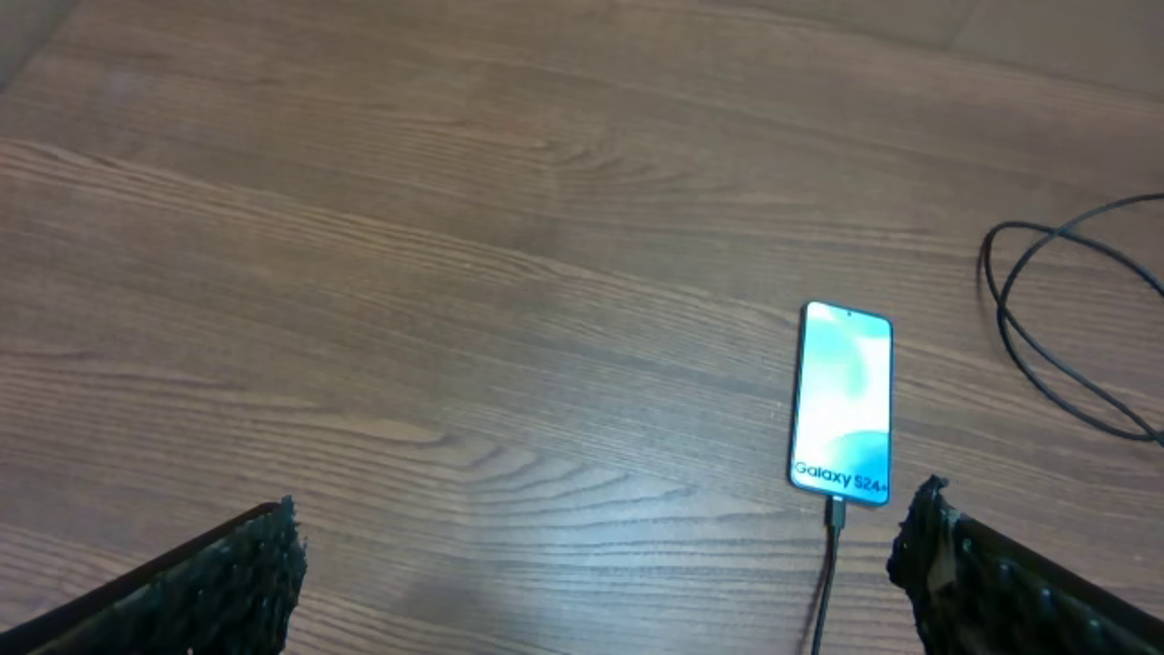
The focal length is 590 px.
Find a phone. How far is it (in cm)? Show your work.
Position in the image: (842, 406)
Endpoints: (838, 495), (851, 309)
Apparent span = √((851 − 838)² + (495 − 309)²) = 186 px
True span ≈ 15.4 cm
Depth = focal length × true span / apparent span = 590 × 15.4 / 186 = 48.8 cm
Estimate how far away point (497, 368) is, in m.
0.453
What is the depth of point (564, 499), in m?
0.419
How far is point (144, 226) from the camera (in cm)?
47.3
